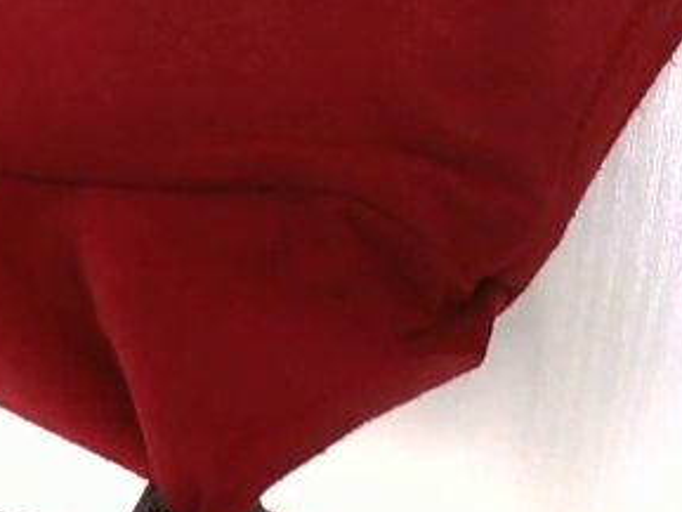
I'd like to know the distance between the cloth at x=182, y=93 and the surface at x=272, y=246.
(A) 4.0 centimeters
(B) 2.0 centimeters
Answer: (A)
quick q: the cloth at x=182, y=93 under 8.7 centimeters from the cam?
(A) No
(B) Yes
Answer: (A)
Between the surface at x=338, y=447 and the surface at x=496, y=67, which is at greater depth?
(A) the surface at x=496, y=67
(B) the surface at x=338, y=447
Answer: (B)
the depth at the surface at x=555, y=395?
(A) 31.1 centimeters
(B) 22.0 centimeters
(C) 15.6 centimeters
(D) 43.8 centimeters
Answer: (B)
depth from camera for the surface at x=152, y=366
(A) 8.1 centimeters
(B) 17.0 centimeters
Answer: (B)
Camera distance of the surface at x=272, y=246?
(A) 9.2 centimeters
(B) 19.2 centimeters
(C) 4.4 centimeters
(D) 2.1 centimeters
Answer: (B)
From the surface at x=338, y=447, how far is the surface at x=584, y=414?
(A) 6.3 centimeters
(B) 3.7 centimeters
Answer: (A)
